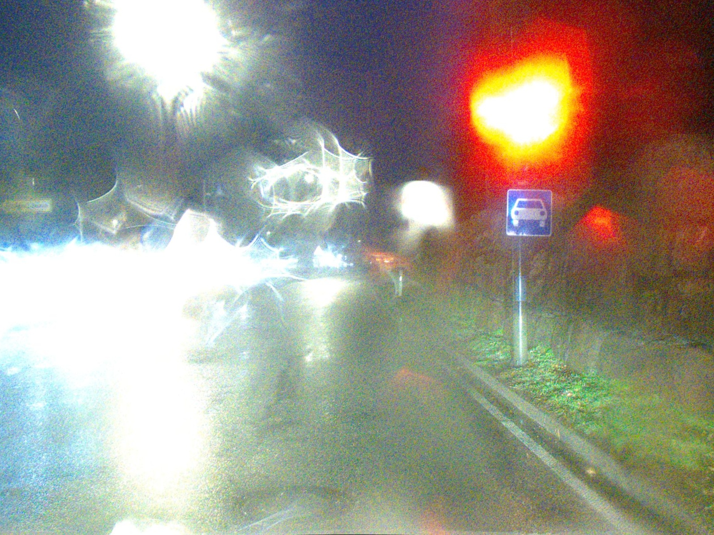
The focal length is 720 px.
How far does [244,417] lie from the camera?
744cm

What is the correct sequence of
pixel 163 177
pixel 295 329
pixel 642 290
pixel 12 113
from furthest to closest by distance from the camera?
1. pixel 163 177
2. pixel 12 113
3. pixel 295 329
4. pixel 642 290

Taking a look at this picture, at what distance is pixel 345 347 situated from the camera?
1290 cm

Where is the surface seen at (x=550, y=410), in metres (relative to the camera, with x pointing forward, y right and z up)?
(7.17, 1.91, -1.36)

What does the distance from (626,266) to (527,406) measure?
5.92 ft

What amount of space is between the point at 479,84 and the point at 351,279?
201ft

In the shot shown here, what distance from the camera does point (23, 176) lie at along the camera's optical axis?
18476 millimetres

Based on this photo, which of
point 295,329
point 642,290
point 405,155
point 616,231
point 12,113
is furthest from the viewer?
point 405,155

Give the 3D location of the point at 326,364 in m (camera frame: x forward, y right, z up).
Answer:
(10.92, -0.46, -1.40)

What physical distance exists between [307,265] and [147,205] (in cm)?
1866

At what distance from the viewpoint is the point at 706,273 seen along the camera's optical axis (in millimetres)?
6162

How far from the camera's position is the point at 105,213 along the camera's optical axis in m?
19.1

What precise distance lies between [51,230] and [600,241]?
1449cm

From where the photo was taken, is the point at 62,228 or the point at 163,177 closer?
the point at 62,228

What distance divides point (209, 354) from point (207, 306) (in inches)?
517

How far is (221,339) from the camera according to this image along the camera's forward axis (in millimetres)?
14030

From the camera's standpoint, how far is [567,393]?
7428 mm

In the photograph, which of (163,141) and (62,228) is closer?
(62,228)

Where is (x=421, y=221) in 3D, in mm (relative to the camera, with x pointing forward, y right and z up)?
(24551, 2210, 1505)

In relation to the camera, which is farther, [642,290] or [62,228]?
[62,228]

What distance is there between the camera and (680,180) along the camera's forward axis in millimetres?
6703

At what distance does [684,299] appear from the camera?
6400 millimetres

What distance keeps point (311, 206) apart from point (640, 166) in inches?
2492
